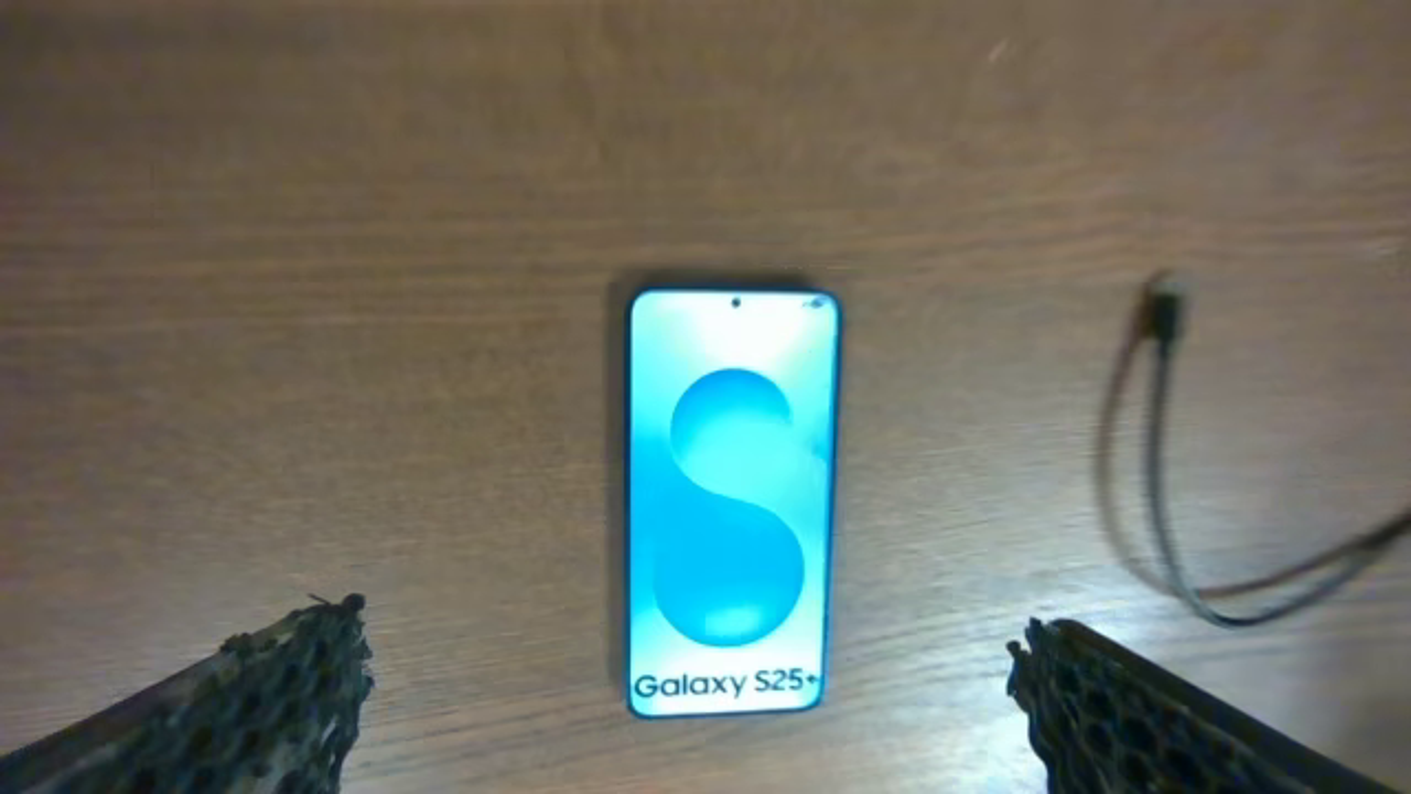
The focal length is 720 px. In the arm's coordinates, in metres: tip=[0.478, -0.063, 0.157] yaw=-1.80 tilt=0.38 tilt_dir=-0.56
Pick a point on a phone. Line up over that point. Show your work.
Phone: pixel (733, 351)
Spot straight below the gripper: (645, 451)
Gap right in the picture ≈ 0.030 m
Gap up in the picture ≈ 0.035 m
Picture right, in the arm's axes = (cos(yaw), sin(yaw)) = (cos(-1.80), sin(-1.80)) = (-0.227, -0.974)
Picture up, in the arm's axes = (-sin(yaw), cos(yaw)) = (0.974, -0.227)
Move = gap right * picture right + gap up * picture up = 0.030 * (-0.227, -0.974) + 0.035 * (0.974, -0.227) = (0.027, -0.037) m
Target = tip + move = (0.478, -0.063) + (0.027, -0.037) = (0.505, -0.100) m
Length of the move = sqrt(0.027^2 + (-0.037)^2) = 0.046 m
Lined up before the move (within 0.02 m)? 0.046 >= 0.02, so no
